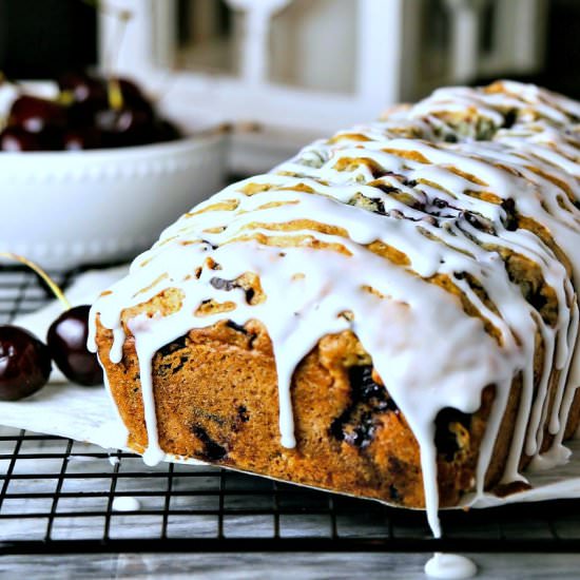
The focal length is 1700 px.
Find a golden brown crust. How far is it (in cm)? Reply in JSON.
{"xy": [325, 417], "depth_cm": 45.8}
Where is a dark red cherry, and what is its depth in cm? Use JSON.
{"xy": [74, 347], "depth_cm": 53.6}
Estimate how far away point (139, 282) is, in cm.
47.8
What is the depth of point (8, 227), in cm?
66.7
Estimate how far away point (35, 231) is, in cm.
66.9
